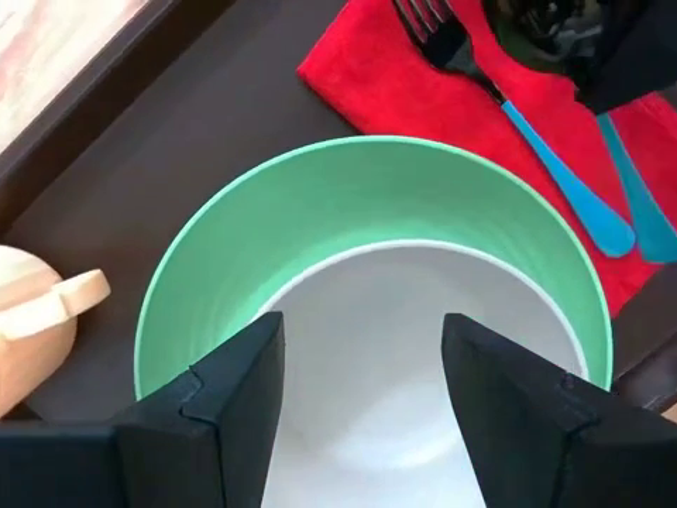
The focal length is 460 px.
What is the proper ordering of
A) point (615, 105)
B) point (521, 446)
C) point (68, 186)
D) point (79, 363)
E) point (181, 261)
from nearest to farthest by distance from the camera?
1. point (521, 446)
2. point (615, 105)
3. point (181, 261)
4. point (68, 186)
5. point (79, 363)

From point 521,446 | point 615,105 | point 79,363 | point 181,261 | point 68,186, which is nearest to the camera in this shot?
point 521,446

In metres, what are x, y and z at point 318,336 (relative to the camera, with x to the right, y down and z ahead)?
(-0.012, 0.047, 0.259)

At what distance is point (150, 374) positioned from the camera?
0.237 m

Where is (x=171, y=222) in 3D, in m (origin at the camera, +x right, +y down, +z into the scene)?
(-0.095, -0.018, 0.258)

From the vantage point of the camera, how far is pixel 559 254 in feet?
0.787

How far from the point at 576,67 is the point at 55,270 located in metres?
0.280

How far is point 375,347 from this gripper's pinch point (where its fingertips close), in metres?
0.161

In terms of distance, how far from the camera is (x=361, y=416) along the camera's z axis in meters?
0.271

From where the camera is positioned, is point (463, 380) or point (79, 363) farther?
point (79, 363)

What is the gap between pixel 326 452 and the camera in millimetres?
263

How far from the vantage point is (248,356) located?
3.17 inches

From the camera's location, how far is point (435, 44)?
0.240 meters

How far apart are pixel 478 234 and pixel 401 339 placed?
0.074 metres

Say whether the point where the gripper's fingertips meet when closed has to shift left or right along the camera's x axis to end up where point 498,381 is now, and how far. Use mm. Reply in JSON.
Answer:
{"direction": "right", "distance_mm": 19}

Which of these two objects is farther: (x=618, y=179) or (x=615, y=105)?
(x=618, y=179)

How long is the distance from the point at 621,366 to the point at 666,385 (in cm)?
2.4

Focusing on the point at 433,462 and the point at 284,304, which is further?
the point at 433,462

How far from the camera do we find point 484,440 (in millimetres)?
84

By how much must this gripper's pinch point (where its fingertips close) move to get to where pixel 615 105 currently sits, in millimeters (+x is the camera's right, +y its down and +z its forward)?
(99, -77, 68)

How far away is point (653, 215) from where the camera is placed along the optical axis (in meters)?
0.259

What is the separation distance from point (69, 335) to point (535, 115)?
0.281m

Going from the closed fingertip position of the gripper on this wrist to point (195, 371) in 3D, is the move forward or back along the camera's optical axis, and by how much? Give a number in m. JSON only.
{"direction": "back", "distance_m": 0.035}

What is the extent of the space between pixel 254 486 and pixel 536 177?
0.760 ft

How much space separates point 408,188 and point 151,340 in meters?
0.155

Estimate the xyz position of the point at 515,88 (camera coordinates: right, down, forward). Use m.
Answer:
(0.095, -0.089, 0.246)

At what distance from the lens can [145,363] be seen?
234 mm
